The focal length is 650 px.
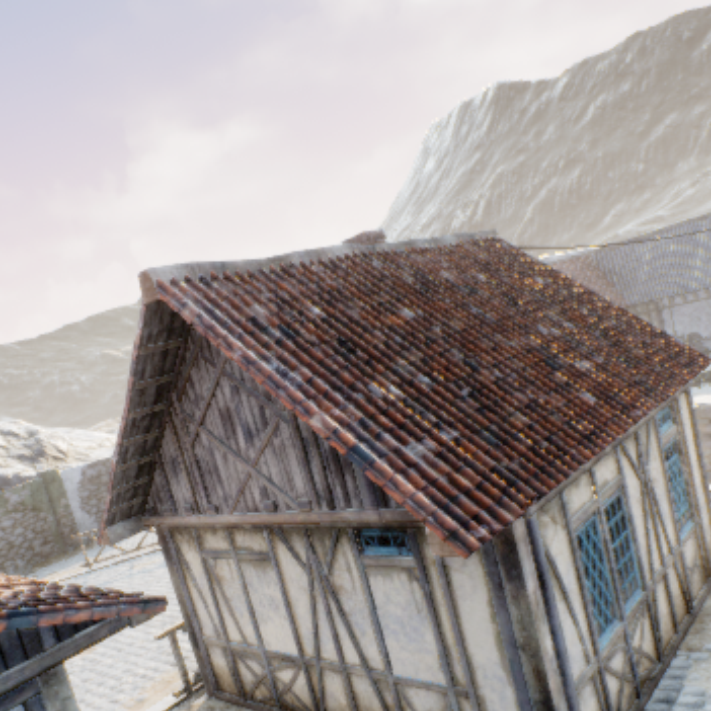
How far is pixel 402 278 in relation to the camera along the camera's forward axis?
364 inches

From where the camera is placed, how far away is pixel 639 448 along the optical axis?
8.26 metres

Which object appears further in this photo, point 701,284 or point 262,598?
point 701,284

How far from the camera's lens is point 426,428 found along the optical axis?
6.22m

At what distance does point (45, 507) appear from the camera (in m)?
23.0

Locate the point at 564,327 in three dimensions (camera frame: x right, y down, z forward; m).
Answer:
(2.94, -0.33, 9.95)

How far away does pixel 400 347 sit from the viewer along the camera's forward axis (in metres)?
7.57

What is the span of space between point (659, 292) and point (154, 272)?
1198 inches

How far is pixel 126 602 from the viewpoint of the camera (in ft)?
16.2

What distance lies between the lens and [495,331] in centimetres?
892

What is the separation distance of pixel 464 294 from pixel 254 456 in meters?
4.03

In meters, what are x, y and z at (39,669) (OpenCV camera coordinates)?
(-2.36, 2.34, 4.32)

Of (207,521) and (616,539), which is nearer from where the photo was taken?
(616,539)

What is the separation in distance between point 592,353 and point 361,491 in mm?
4549

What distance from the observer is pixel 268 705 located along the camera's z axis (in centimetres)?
850

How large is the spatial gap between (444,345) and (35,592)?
205 inches

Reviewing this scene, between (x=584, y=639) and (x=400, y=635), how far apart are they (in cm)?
183

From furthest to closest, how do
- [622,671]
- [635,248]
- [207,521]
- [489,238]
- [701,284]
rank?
[635,248]
[701,284]
[489,238]
[207,521]
[622,671]

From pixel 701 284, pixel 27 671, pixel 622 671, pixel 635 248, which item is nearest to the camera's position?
pixel 27 671

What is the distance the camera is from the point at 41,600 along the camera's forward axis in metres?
5.09

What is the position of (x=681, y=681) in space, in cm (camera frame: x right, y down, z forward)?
(376, 381, 754)

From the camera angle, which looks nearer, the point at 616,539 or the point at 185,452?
the point at 616,539

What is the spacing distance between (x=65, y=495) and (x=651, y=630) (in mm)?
21774
